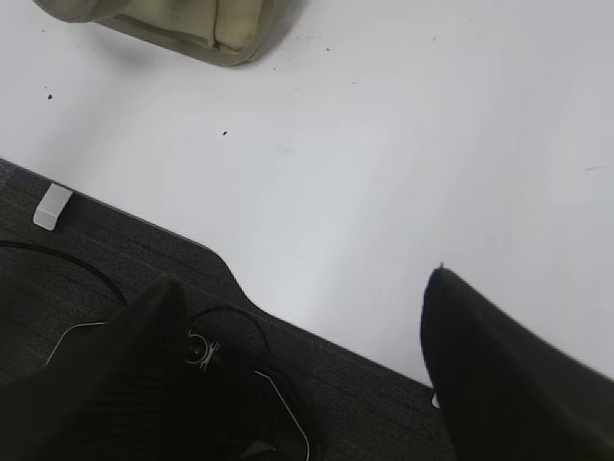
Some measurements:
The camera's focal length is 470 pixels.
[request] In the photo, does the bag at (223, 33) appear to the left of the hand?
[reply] yes
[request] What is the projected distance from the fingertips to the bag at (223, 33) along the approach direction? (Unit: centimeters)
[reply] about 27.2 cm
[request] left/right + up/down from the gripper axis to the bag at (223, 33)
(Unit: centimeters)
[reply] 5.4 cm left, 5.0 cm up
